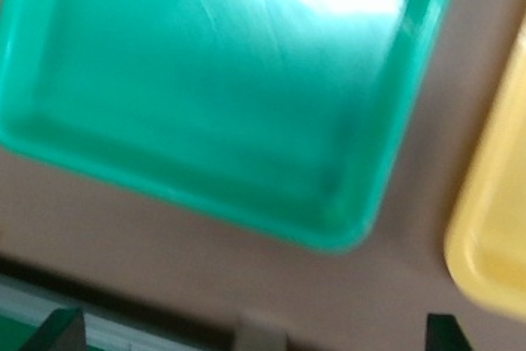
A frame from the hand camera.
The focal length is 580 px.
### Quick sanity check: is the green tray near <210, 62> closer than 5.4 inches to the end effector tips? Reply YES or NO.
NO

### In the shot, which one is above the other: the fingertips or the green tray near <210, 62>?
the green tray near <210, 62>

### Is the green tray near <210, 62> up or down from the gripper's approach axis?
up

